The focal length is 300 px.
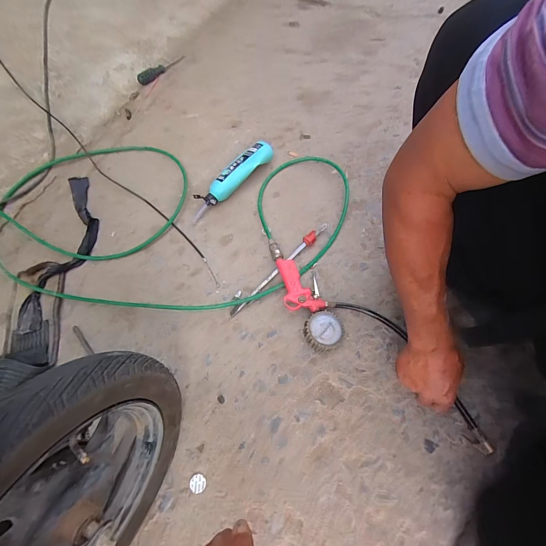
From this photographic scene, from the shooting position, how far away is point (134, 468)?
17.51 inches

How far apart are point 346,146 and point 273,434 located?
0.664 m

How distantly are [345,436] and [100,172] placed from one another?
816mm

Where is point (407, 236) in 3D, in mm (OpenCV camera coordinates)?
(152, -42, 340)

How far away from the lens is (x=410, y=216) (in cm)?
32.9

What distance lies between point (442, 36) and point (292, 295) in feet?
1.351

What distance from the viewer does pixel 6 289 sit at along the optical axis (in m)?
0.642

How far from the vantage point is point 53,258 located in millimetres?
670

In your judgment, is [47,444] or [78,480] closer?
[47,444]

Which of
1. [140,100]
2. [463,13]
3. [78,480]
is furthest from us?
[140,100]

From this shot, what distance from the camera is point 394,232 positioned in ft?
1.163

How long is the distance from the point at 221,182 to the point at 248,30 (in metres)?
0.641

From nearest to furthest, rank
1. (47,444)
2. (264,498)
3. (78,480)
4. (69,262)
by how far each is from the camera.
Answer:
(47,444) → (78,480) → (264,498) → (69,262)

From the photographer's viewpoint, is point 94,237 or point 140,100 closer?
point 94,237

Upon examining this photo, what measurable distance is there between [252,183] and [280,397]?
475 mm

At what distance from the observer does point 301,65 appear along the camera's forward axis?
2.996ft

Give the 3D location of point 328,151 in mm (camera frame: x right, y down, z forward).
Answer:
(139, -302, 746)

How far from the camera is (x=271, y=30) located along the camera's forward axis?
0.993 meters

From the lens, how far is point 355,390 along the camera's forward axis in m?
0.523

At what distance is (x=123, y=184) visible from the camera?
75.3cm

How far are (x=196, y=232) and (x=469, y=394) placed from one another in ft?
2.006

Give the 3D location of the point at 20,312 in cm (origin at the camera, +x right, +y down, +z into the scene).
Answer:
(-52.1, 8.1, 62.0)

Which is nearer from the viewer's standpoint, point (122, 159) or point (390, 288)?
point (390, 288)
